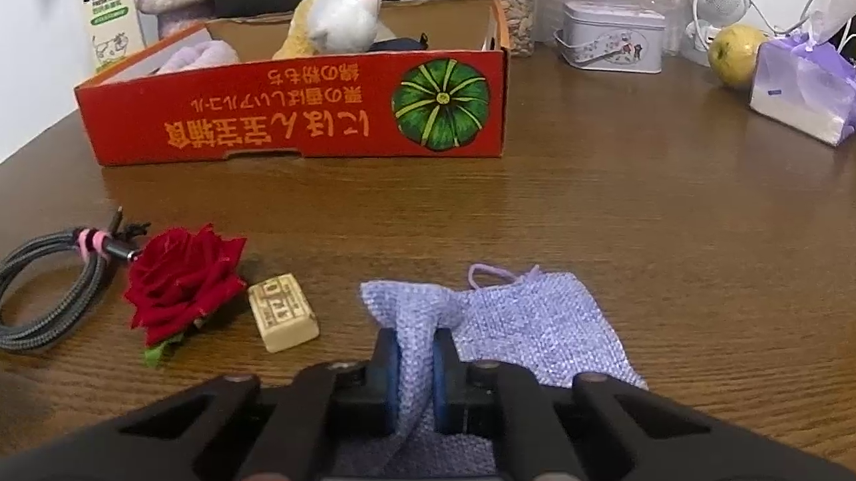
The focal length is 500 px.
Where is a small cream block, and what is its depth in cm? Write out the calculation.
Pixel: (283, 311)
Endpoints: (255, 322), (308, 303)
Apparent size = √((308 - 255)² + (322 - 303)²) = 56 px
True size ≈ 2.2 cm
Distance = focal length × true size / apparent size = 500 × 2.2 / 56 = 19.6 cm
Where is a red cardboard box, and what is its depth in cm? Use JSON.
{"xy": [293, 124], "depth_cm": 30.9}
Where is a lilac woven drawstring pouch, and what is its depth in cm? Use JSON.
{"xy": [519, 324], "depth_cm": 16.3}
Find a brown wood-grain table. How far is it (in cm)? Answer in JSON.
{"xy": [712, 224], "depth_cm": 23.5}
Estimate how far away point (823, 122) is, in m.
0.314
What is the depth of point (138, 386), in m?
0.168
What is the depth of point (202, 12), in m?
0.528
